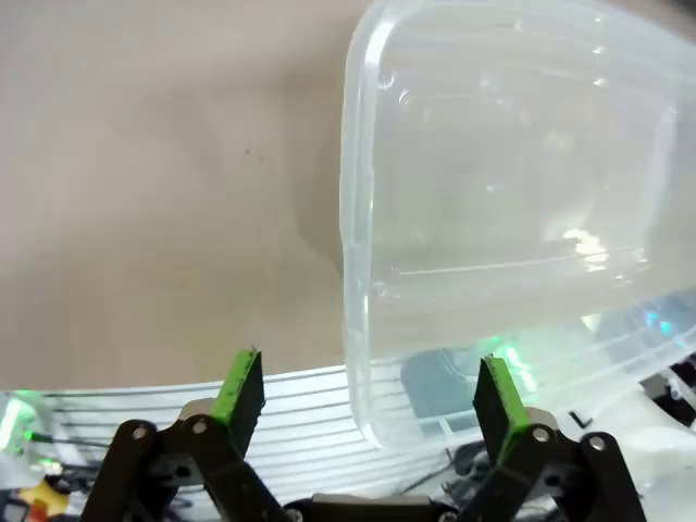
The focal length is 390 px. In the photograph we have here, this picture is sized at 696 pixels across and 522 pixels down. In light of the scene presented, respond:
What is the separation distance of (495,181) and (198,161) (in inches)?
7.03

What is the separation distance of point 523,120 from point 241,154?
0.172 meters

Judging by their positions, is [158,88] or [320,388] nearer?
[158,88]

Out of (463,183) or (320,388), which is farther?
(320,388)

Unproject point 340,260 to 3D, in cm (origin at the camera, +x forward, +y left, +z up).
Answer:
(24.2, 0.5, 0.4)

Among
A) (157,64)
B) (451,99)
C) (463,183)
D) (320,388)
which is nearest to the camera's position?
(157,64)

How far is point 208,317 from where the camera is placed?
0.241 m

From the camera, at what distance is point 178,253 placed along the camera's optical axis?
8.56 inches

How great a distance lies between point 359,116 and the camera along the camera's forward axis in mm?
203

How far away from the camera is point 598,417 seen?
1.124 feet

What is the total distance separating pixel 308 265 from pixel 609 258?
0.258m

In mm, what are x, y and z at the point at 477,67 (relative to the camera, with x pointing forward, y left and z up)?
(200, -75, 115)

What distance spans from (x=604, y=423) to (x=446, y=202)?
30.9cm

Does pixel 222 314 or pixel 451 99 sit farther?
pixel 222 314

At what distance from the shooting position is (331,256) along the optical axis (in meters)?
0.239

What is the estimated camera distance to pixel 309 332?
0.859ft

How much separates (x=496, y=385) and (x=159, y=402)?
45.3 centimetres

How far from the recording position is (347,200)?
0.723ft

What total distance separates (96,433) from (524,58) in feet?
2.076

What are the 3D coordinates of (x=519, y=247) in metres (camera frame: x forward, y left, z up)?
(0.264, -0.122, 0.014)

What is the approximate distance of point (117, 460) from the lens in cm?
8.0

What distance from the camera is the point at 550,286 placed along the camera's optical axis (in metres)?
0.289

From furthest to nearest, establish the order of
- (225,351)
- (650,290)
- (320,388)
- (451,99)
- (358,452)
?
(358,452) → (320,388) → (650,290) → (225,351) → (451,99)
